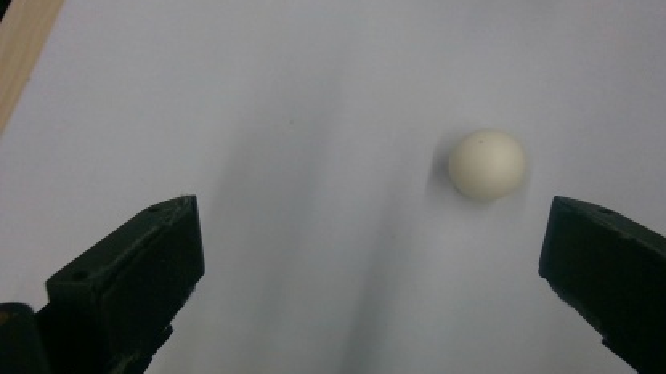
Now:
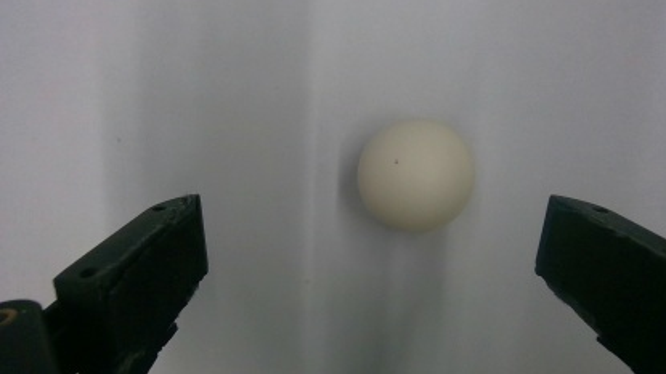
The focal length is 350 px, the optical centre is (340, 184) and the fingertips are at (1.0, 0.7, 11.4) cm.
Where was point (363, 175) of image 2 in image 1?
[452, 165]
